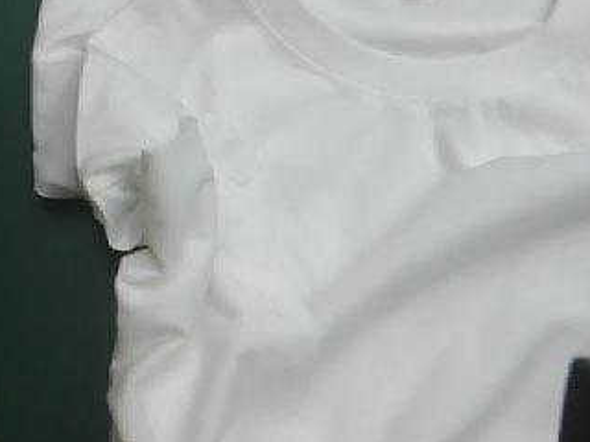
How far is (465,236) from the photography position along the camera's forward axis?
39.1 centimetres

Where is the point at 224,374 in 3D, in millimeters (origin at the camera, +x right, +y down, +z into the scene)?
(-27, 58, 344)

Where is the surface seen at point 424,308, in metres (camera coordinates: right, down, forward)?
(0.055, 0.037, 0.387)

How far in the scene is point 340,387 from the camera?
0.37 metres

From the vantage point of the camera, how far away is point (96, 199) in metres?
0.35

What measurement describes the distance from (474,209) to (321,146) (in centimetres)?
7.2

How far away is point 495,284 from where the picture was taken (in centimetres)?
39.3

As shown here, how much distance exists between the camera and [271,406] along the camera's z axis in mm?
356

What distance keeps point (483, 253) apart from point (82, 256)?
0.17 meters

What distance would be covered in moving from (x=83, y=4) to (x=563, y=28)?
223 millimetres

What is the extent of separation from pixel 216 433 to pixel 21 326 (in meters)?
0.10

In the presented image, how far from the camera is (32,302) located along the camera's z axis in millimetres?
379

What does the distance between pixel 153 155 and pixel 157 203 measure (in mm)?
18

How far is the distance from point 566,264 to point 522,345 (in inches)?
1.65

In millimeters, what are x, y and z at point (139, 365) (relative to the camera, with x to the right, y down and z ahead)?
(-58, 54, 341)

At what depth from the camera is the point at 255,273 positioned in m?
0.37

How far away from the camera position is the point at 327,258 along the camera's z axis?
38.8cm

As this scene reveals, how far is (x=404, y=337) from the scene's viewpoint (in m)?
0.38
